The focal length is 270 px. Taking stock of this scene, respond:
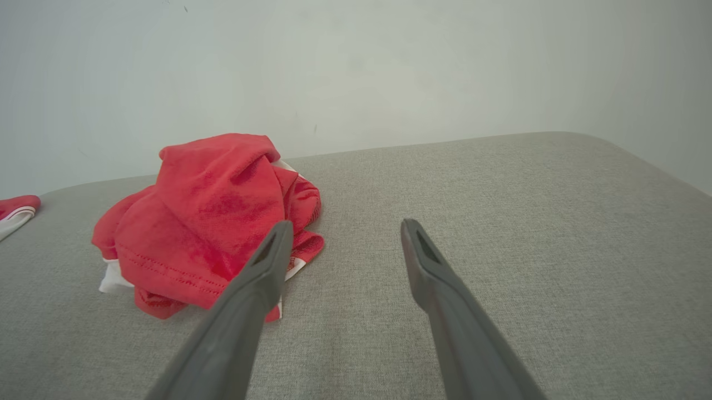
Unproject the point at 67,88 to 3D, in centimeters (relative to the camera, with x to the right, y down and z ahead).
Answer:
(-62.6, -28.5, 54.7)

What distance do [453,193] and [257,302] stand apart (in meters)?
0.25

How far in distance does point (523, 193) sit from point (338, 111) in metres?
0.41

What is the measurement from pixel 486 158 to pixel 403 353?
279 millimetres

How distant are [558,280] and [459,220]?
0.288 ft

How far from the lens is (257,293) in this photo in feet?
0.26

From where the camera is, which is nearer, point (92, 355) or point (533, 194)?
point (92, 355)

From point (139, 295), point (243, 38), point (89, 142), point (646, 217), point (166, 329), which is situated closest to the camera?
point (139, 295)

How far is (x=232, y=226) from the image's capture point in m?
0.18

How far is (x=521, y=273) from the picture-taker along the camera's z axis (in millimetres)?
195

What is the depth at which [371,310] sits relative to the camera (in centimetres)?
18.5

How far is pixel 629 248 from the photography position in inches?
7.96

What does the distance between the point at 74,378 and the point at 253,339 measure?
8.21 inches

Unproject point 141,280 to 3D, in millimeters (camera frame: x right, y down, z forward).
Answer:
(-136, 38, 167)

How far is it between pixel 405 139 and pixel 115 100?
63.0 centimetres

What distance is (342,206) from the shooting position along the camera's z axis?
284 mm

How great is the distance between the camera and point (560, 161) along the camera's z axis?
1.068ft

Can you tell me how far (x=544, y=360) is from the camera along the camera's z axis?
0.494 feet

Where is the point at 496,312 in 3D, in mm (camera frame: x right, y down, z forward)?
(90, 60, 175)

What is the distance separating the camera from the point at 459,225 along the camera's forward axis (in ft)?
0.79

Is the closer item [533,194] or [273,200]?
[273,200]

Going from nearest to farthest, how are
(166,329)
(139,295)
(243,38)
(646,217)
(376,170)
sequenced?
1. (139,295)
2. (166,329)
3. (646,217)
4. (376,170)
5. (243,38)
